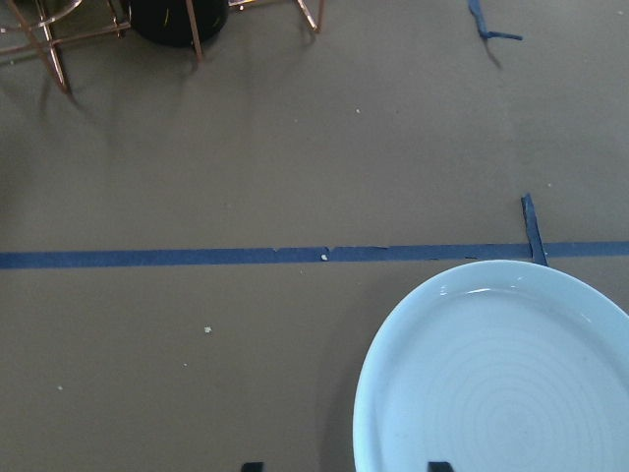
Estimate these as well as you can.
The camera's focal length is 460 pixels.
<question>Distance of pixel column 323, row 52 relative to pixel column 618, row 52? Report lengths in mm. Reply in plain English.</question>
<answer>Straight-line distance, pixel column 618, row 52 to pixel column 323, row 52: 243mm.</answer>
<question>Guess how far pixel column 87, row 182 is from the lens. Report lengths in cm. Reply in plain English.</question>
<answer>Along the camera's viewing axis, pixel column 87, row 182 is 27.0cm out.</answer>
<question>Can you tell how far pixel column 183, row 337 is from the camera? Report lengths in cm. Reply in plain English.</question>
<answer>Pixel column 183, row 337 sits 24.5cm from the camera.</answer>
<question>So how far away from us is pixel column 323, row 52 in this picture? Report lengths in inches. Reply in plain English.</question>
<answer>From where the picture was taken, pixel column 323, row 52 is about 12.9in away.</answer>
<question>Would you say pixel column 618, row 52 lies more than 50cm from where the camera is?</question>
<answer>No</answer>
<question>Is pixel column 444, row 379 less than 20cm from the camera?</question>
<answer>No</answer>
